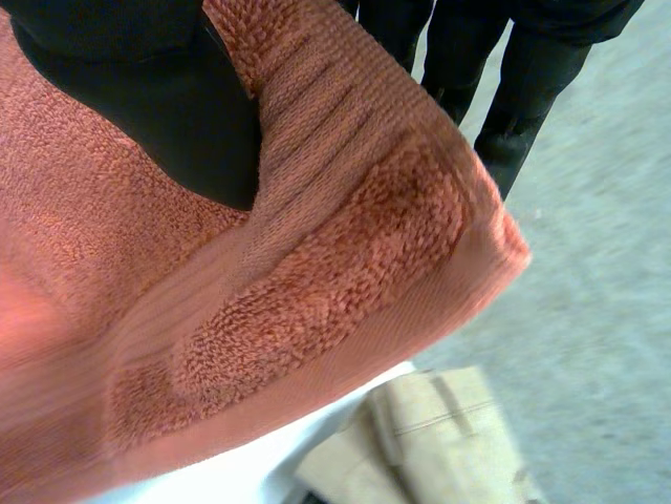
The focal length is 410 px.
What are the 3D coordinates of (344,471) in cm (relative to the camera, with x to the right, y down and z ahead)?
(1.0, 17.2, 31.6)

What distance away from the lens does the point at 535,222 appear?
58.6cm

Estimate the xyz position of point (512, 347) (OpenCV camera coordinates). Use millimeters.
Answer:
(273, 149, 622)

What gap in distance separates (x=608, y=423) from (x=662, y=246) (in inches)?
10.17

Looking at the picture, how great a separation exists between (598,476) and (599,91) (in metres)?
0.538

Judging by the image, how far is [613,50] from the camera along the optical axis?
1.710 feet

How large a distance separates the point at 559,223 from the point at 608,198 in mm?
66

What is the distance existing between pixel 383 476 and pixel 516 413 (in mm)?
405

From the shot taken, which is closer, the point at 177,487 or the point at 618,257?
the point at 177,487

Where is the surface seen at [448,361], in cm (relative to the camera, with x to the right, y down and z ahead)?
(18.8, 18.3, 66.8)

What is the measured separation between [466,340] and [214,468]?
0.438 m

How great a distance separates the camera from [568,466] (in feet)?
1.998

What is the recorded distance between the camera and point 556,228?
57.6 cm

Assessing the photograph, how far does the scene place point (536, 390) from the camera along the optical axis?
24.21 inches

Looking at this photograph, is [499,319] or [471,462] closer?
[471,462]

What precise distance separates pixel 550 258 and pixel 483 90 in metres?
0.260

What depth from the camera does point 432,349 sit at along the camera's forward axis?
0.677m

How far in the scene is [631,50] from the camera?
0.514 meters

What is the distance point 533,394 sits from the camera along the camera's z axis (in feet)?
2.027

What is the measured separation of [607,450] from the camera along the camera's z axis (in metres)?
0.584

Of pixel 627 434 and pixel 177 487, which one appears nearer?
pixel 177 487
